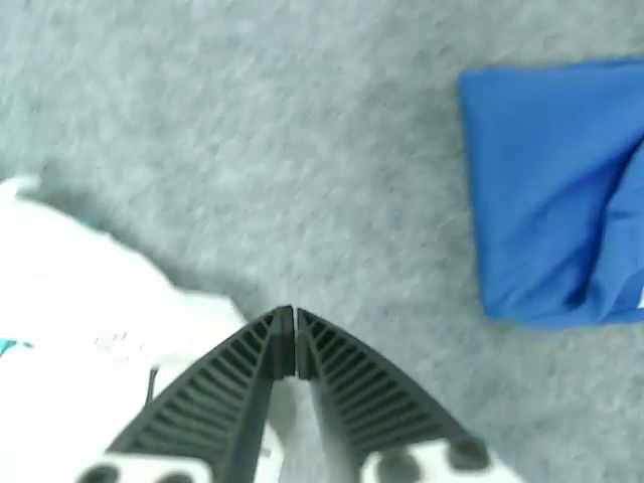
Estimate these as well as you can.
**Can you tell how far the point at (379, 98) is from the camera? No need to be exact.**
Roughly 27 cm from the viewpoint.

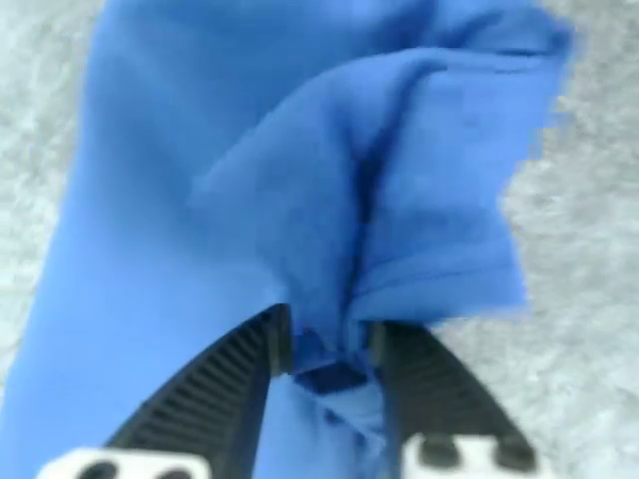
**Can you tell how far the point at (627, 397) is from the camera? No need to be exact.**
Roughly 15 cm from the viewpoint.

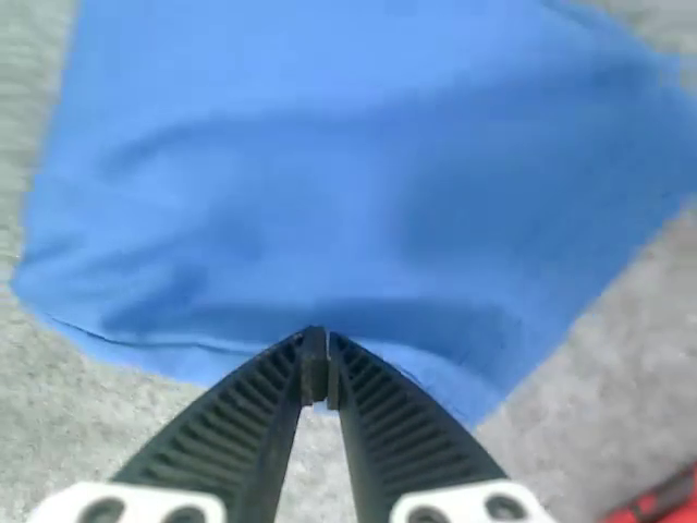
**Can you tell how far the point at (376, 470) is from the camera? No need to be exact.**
Roughly 8 cm from the viewpoint.

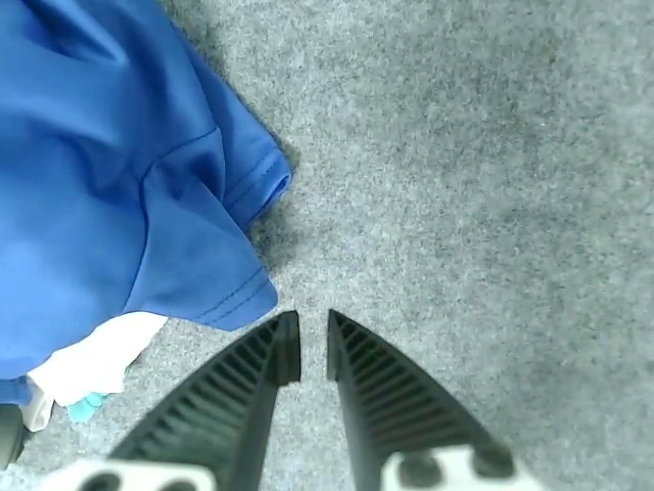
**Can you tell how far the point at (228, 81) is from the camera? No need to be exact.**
Roughly 22 cm from the viewpoint.

